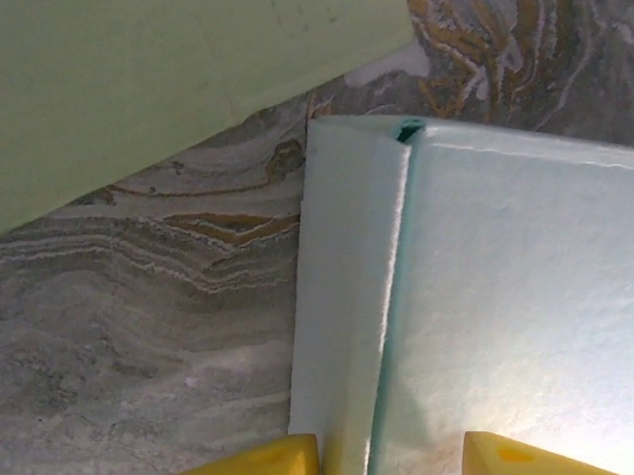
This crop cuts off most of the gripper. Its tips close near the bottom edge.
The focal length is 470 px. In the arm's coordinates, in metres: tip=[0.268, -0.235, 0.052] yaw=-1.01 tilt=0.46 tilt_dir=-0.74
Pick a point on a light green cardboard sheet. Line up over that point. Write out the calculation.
Light green cardboard sheet: at (115, 85)
Spot straight below the gripper: (388, 458)
Gap right in the picture ≈ -0.039 m
Gap up in the picture ≈ 0.071 m
Picture right, in the arm's axes = (cos(yaw), sin(yaw)) = (cos(-1.01), sin(-1.01)) = (0.532, -0.847)
Picture up, in the arm's axes = (-sin(yaw), cos(yaw)) = (0.847, 0.532)
Move = gap right × picture right + gap up × picture up = -0.039 × (0.532, -0.847) + 0.071 × (0.847, 0.532) = (0.039, 0.071) m
Goal = tip + move = (0.268, -0.235) + (0.039, 0.071) = (0.307, -0.164) m
Length of the move = √(0.039² + 0.071²) = 0.081 m
Already lined up (within 0.02 m)? 0.081 ≥ 0.02, so no
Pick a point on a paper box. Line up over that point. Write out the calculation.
Paper box: at (546, 292)
Spot straight below the gripper: (388, 458)
Gap right in the picture ≈ 0.031 m
Gap up in the picture ≈ 0.032 m
Picture right, in the arm's axes = (cos(yaw), sin(yaw)) = (cos(-1.01), sin(-1.01)) = (0.532, -0.847)
Picture up, in the arm's axes = (-sin(yaw), cos(yaw)) = (0.847, 0.532)
Move = gap right × picture right + gap up × picture up = 0.031 × (0.532, -0.847) + 0.032 × (0.847, 0.532) = (0.044, -0.009) m
Goal = tip + move = (0.268, -0.235) + (0.044, -0.009) = (0.312, -0.244) m
Length of the move = √(0.044² + (-0.009)²) = 0.045 m
Already lined up (within 0.02 m)? 0.045 ≥ 0.02, so no
